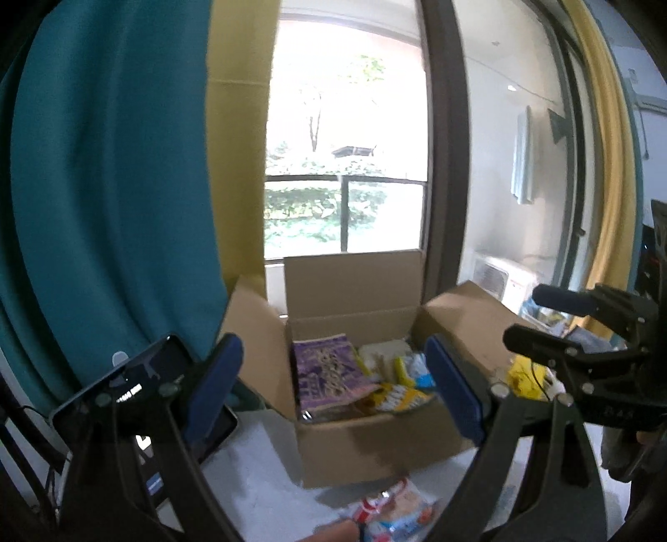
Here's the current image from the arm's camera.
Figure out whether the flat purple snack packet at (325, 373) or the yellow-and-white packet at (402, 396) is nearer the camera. The yellow-and-white packet
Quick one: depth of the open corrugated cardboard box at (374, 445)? 0.237m
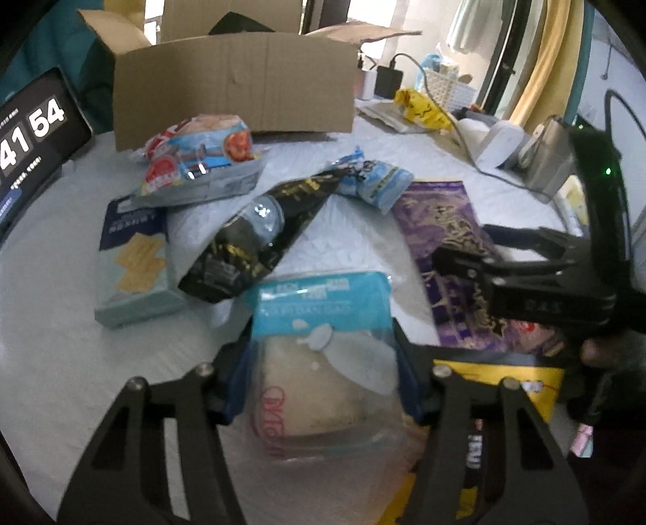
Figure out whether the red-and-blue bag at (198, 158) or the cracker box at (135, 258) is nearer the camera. The cracker box
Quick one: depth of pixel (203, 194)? 0.153m
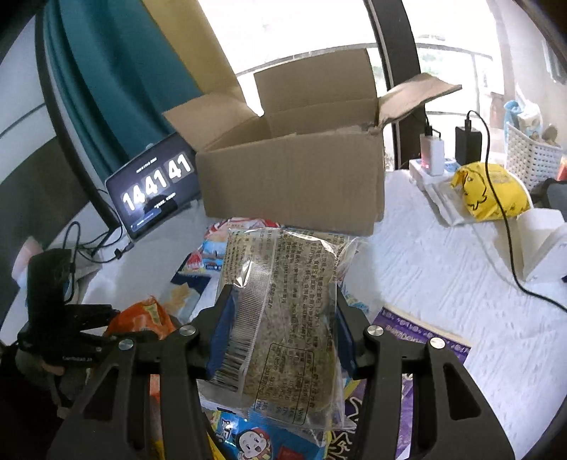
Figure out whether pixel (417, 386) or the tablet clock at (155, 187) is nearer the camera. Pixel (417, 386)
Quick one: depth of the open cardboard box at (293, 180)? 0.255m
